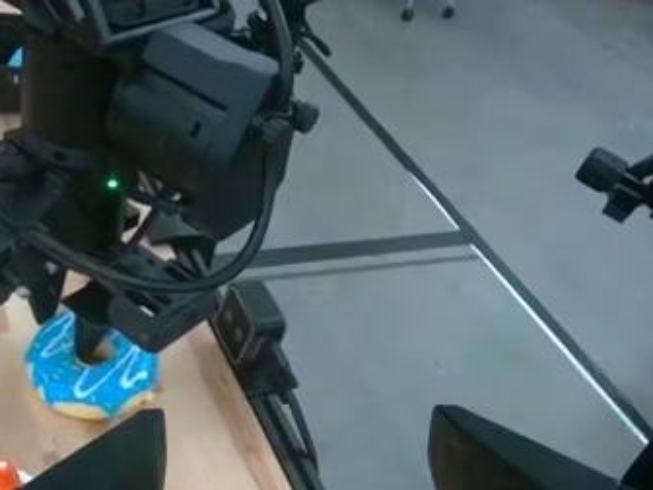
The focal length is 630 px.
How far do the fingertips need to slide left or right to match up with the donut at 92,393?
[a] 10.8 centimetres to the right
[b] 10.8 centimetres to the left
[b]

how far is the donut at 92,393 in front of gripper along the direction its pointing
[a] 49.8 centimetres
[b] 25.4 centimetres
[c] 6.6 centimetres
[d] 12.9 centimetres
[b]

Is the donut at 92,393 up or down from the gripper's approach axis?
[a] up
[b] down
[b]

